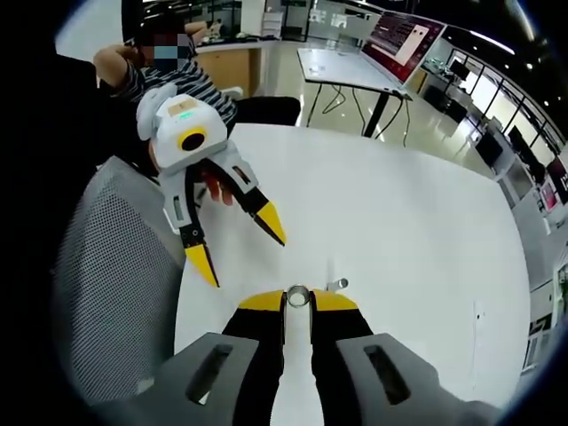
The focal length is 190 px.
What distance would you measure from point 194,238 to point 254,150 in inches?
10.51

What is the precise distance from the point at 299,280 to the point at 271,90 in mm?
2340

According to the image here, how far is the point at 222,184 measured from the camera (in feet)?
0.707

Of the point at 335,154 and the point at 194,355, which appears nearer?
the point at 194,355

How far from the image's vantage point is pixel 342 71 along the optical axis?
0.358 metres

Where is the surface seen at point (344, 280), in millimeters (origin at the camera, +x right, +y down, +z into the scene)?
(61, 81, 198)

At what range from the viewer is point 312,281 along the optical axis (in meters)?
0.252

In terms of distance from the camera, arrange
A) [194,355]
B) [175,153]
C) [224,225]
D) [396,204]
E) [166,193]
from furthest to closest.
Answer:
[396,204]
[224,225]
[166,193]
[175,153]
[194,355]

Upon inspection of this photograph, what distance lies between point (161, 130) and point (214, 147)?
63 mm

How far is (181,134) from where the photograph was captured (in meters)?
0.121

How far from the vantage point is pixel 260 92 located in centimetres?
187.5

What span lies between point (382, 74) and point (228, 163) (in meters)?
0.496

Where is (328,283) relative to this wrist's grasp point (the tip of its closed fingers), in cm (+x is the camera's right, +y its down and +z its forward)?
(4.8, 4.1, 11.9)

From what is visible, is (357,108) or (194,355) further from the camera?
(357,108)

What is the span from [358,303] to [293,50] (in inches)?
186.68

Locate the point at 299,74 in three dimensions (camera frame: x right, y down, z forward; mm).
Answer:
(134, -2175, 2464)

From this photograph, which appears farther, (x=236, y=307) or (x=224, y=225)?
(x=224, y=225)

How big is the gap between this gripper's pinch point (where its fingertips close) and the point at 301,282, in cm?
13.1

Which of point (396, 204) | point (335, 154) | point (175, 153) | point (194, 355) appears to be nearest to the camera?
point (194, 355)

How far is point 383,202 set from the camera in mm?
337

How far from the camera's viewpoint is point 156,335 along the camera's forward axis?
0.583 feet

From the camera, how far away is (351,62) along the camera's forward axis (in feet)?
1.339

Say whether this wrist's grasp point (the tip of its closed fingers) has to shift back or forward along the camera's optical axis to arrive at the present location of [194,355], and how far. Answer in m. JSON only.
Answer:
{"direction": "back", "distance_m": 0.083}

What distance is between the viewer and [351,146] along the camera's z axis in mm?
416

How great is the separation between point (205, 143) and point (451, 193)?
0.565 m

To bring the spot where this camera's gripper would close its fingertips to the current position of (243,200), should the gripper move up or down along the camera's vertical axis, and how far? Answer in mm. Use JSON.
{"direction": "up", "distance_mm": 72}

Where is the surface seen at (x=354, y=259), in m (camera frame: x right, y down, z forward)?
(0.098, 0.077, 0.273)
